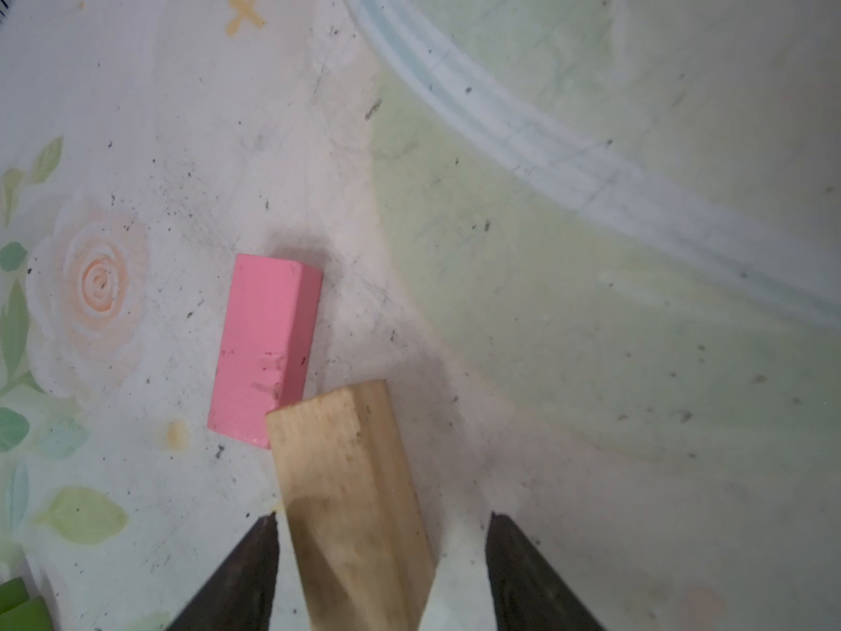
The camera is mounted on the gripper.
The pink block at 275,285 is roughly 1.2 inches across.
The depth at the green block at 33,608 is 6.6 inches.
